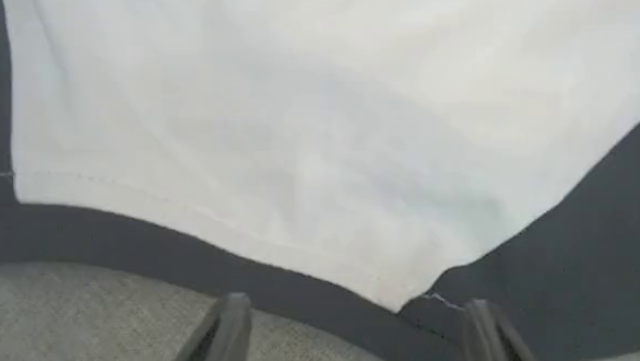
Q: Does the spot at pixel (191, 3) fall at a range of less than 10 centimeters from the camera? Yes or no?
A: no
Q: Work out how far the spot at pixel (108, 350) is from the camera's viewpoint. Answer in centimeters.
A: 13.5 centimeters
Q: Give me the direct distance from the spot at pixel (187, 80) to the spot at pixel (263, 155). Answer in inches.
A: 1.3 inches
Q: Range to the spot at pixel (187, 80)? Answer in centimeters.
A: 16.3 centimeters
